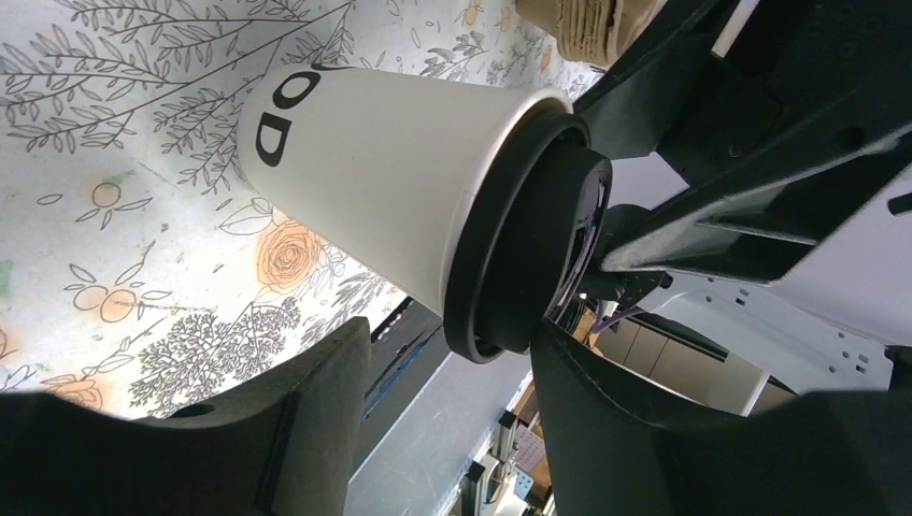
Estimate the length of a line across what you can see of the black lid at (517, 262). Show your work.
True size: about 8.1 cm
Endpoints: (475, 362), (579, 119)
Apparent size = sqrt((579 - 475)^2 + (362 - 119)^2) = 264 px
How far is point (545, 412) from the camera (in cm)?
11.7
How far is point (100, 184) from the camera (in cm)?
14.5
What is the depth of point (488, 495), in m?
0.860
